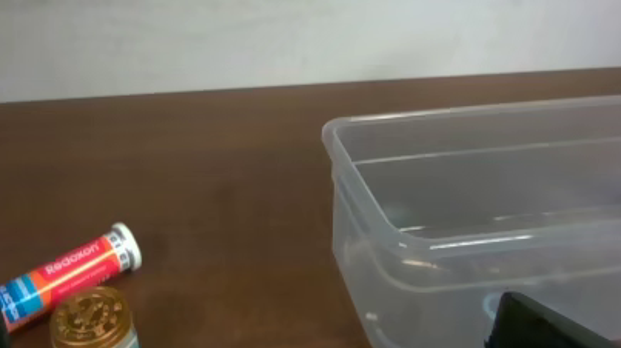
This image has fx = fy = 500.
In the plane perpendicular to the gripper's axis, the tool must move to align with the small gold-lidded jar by 8 cm left and 12 cm down.
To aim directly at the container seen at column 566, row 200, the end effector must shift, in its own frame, down.
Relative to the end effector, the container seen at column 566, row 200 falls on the right.
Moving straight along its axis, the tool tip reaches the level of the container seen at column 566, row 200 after 26 cm.
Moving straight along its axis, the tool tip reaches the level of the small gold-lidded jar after 11 cm.
